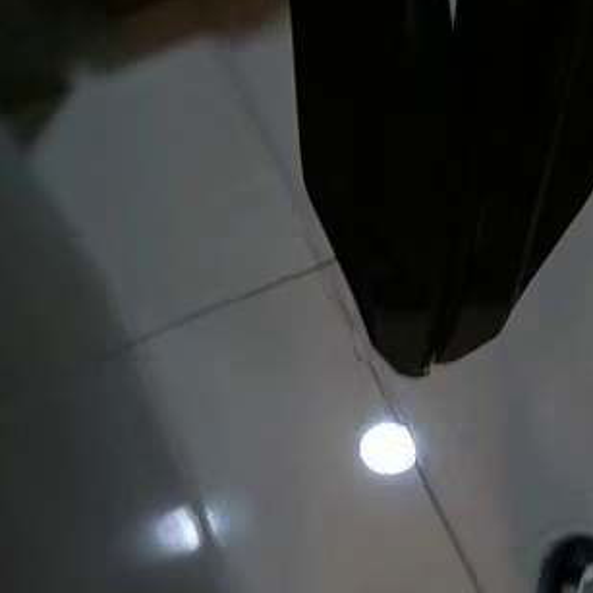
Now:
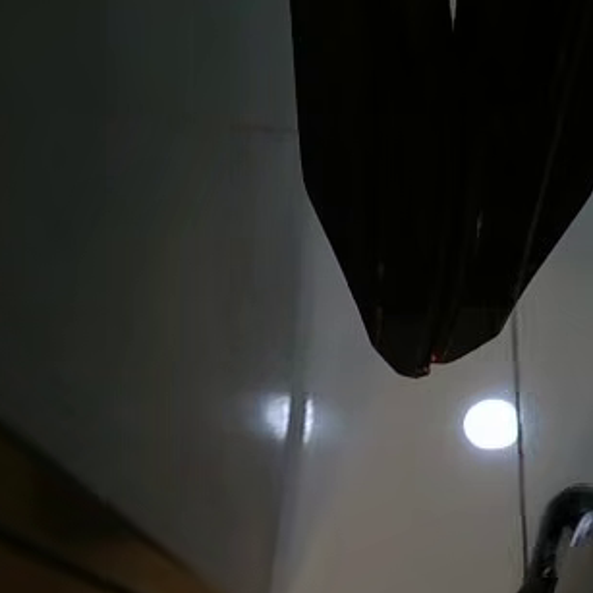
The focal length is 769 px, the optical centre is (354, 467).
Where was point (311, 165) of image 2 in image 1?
on the gripper
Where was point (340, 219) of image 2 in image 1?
on the gripper
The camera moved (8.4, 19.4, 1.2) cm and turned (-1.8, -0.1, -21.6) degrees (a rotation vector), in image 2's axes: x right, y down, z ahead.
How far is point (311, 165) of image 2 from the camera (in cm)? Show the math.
Same point in image 1: it moves with the camera, so can't triangulate
Estimated depth ≈ 7.7 cm
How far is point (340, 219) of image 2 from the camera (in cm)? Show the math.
Same point in image 1: it moves with the camera, so can't triangulate
Estimated depth ≈ 8.1 cm
